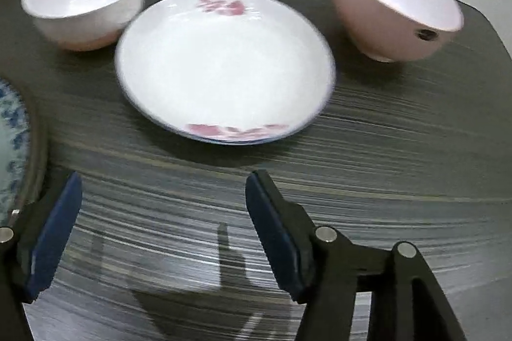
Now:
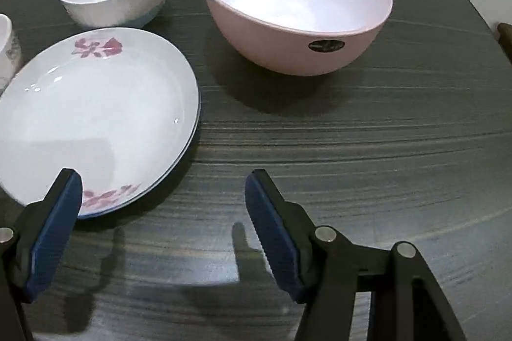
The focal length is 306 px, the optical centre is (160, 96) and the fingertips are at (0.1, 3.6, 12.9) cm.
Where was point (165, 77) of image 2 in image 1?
[293, 42]
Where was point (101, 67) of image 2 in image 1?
[228, 23]
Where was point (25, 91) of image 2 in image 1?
[151, 29]
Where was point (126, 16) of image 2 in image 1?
out of view
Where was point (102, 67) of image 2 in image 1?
[228, 23]
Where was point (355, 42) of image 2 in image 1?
[441, 38]
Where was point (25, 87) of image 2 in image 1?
[151, 26]
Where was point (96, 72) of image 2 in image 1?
[223, 26]
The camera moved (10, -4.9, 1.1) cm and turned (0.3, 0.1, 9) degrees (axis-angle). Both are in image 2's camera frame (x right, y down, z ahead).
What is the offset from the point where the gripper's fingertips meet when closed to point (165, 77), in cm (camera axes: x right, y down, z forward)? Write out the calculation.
Match in image 1: (293, 42)
Lens distortion: too large to triangulate
Depth by eye ≈ 23.3 cm
Right of the camera = (x - centre x) × depth / focal length = (165 - 160) × 23.3 / 306 = 0.4 cm
Down from the camera = (y - centre y) × depth / focal length = (77 - 96) × 23.3 / 306 = -1.4 cm
From the fingertips = (right, down, depth) - fingertips = (0.4, -1.4, 23.3) - (0.1, 3.6, 12.9) = (0.3, -5.0, 10.4) cm
Between the fingers? no
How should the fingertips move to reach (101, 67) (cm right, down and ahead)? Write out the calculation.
Match in image 1: (228, 23)
Lens distortion: small
Corrected for the turn = (228, 23) rotated by (-0.3, -0.1, -9) degrees = (215, 15)
Shift in x = 215 - 101 = 114 px
Pixels from centre = 215 - 160 = 55 px
Depth = (focal length × move right - pixels from centre × move ahead) / shift = (306 × 10 - 55 × 1.1) / 114 = (3060 - 60.5) / 114 = 2999.5 / 114 = 26.3 cm
Right of the camera = (x - centre x) × depth / focal length = (101 - 160) × 26.3 / 306 = -5.1 cm
Down from the camera = (y - centre y) × depth / focal length = (67 - 96) × 26.3 / 306 = -2.5 cm
From the fingertips = (right, down, depth) - fingertips = (-5.1, -2.5, 26.3) - (0.1, 3.6, 12.9) = (-5.2, -6.1, 13.4) cm
Between the fingers? no
